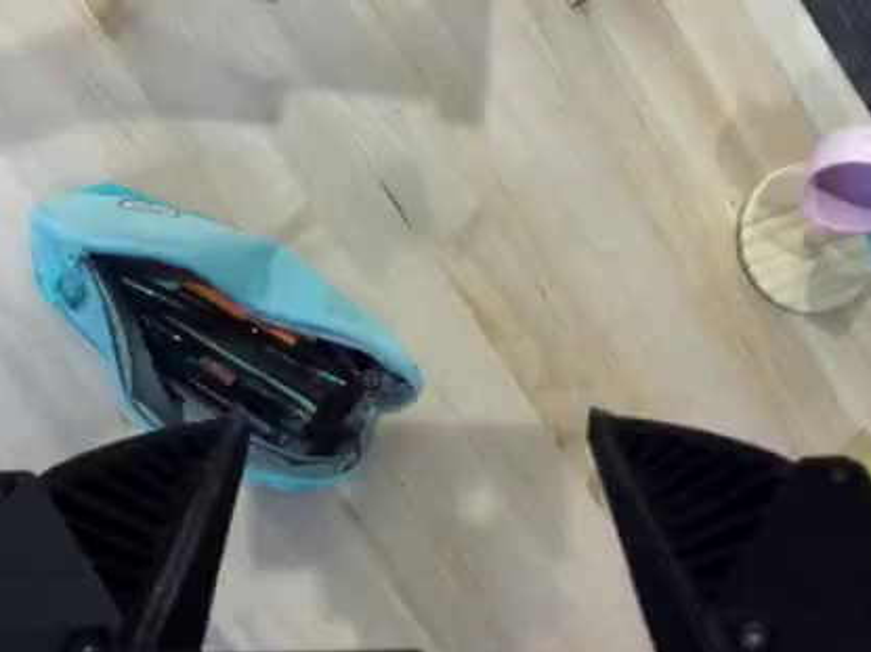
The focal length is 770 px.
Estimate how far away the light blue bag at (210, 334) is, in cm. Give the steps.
Real size ≈ 21.2 cm
Opposite edges: (30, 247), (380, 416)
Apparent size = √((380 − 30)² + (416 − 247)²) = 389 px
Distance = focal length × real size ÷ apparent size = 770 × 21.2 ÷ 389 = 42.0 cm
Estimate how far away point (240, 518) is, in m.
0.47
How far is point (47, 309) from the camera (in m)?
0.46
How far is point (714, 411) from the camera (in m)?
0.51
